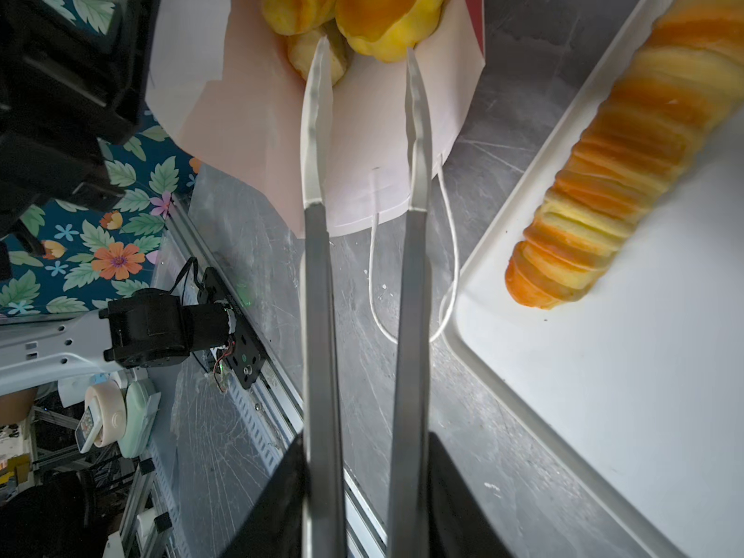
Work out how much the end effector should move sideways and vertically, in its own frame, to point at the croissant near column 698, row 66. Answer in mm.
right 166 and up 102
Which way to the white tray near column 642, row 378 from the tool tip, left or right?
right
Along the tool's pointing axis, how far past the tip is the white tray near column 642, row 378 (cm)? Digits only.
7.6
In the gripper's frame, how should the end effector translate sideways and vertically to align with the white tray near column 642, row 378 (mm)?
right 168 and down 52
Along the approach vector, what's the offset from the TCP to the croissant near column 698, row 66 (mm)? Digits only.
115
